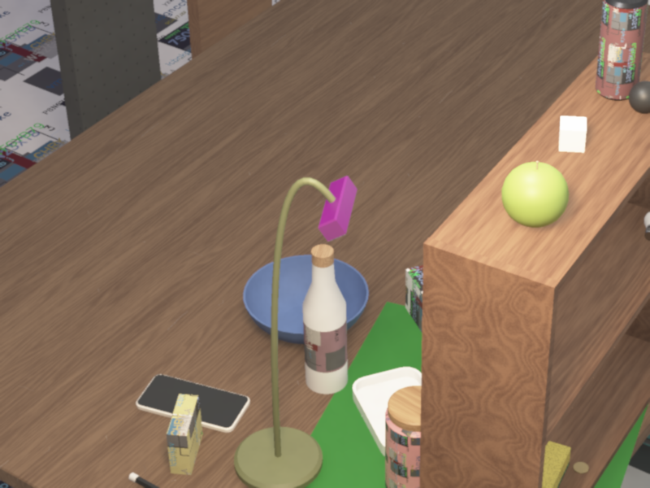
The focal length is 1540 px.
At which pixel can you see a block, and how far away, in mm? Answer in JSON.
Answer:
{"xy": [572, 133], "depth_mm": 1797}

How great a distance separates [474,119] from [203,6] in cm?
111.8

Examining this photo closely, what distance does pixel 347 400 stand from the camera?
216.7 cm

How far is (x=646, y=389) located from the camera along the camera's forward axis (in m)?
2.150

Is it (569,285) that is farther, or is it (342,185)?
(569,285)

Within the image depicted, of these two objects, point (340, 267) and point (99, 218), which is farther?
point (99, 218)

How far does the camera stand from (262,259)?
2.434 meters

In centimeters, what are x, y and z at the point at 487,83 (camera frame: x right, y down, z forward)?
(30.0, -29.7, 284.6)

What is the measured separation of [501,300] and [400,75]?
1276mm

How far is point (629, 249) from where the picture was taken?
6.673 feet

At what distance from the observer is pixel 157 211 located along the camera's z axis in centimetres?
254.5

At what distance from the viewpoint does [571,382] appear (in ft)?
5.999

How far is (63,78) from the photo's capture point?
3.025 m

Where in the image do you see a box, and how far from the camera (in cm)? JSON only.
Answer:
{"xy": [184, 434], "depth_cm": 201.6}

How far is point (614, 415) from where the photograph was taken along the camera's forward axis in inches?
83.13

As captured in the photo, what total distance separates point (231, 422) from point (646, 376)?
0.587 metres

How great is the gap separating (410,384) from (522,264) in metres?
0.580

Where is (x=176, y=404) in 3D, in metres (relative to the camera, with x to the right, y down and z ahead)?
(-0.199, 0.215, 2.062)

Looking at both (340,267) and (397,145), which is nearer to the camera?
(340,267)
